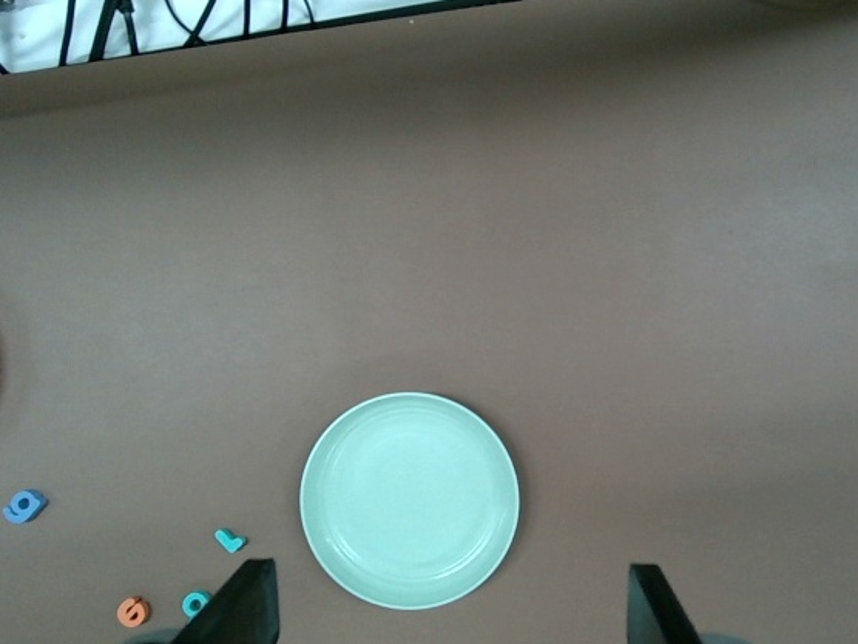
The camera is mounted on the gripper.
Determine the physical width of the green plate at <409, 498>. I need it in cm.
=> 19.9 cm
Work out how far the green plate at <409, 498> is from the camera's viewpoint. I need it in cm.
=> 56.1 cm
